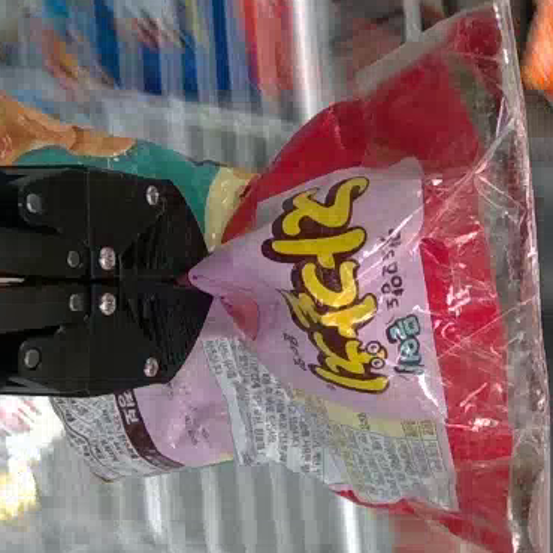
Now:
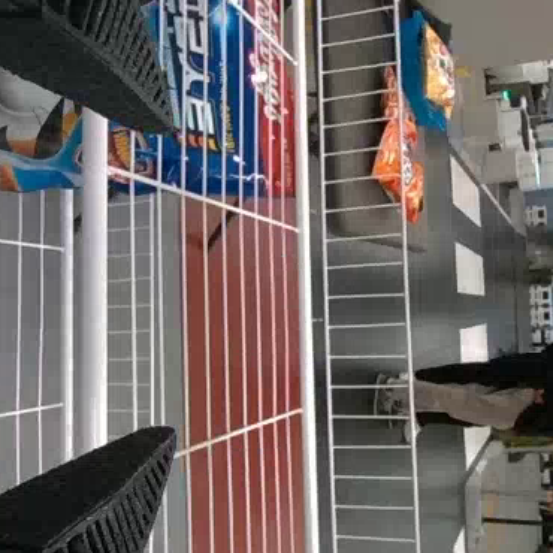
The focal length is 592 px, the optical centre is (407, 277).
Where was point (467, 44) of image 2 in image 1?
out of view
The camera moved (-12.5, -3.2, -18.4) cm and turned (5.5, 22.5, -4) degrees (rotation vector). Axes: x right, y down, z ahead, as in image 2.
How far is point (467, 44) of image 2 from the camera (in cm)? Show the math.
Match in image 1: out of view, so can't triangulate
Depth ≈ 207.7 cm
